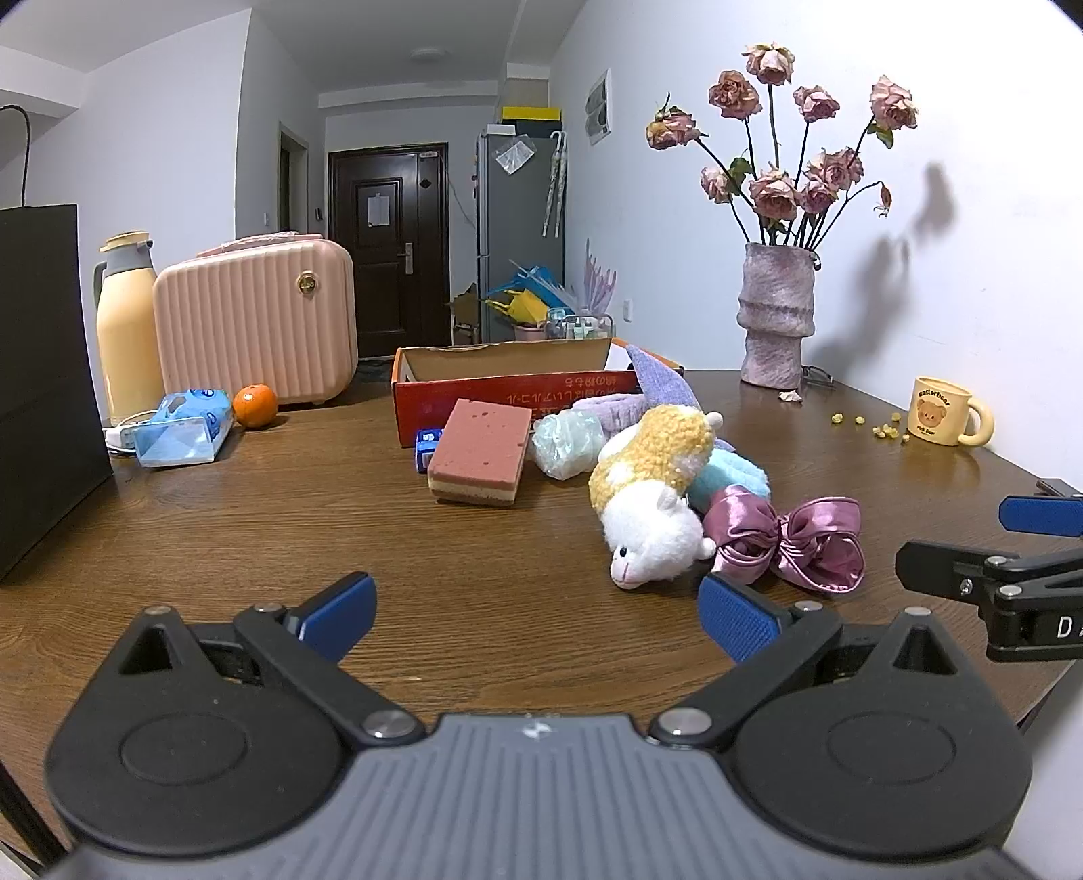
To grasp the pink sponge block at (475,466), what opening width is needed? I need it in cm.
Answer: 7.1 centimetres
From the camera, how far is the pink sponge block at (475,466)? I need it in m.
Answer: 0.395 metres
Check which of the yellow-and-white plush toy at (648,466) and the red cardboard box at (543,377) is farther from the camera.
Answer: The red cardboard box
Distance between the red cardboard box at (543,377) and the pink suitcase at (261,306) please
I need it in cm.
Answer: 40.9 centimetres
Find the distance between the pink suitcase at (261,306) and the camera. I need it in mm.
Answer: 599 millimetres
